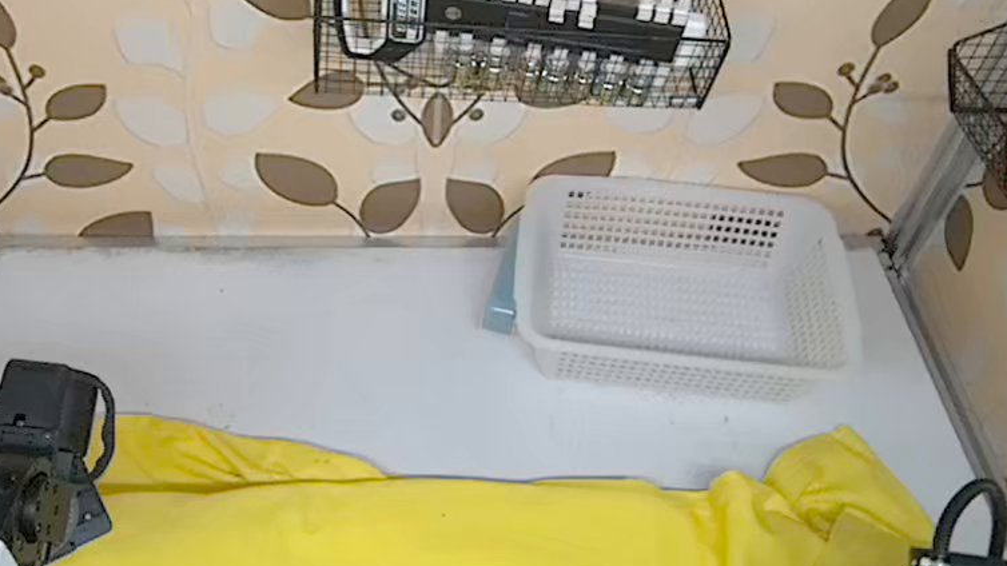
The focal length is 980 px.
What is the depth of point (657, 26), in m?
0.836
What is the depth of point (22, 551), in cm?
53.6
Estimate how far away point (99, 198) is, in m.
1.212
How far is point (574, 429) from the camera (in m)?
1.062
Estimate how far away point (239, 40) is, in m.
1.029
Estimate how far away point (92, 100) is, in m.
1.110
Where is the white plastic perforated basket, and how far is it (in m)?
(620, 283), 1.190 m
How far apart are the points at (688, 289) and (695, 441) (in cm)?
22.3
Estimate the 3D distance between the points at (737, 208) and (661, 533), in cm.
42.4
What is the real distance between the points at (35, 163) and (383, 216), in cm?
42.8
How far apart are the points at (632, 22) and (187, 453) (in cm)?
59.7
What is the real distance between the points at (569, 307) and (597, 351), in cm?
14.8
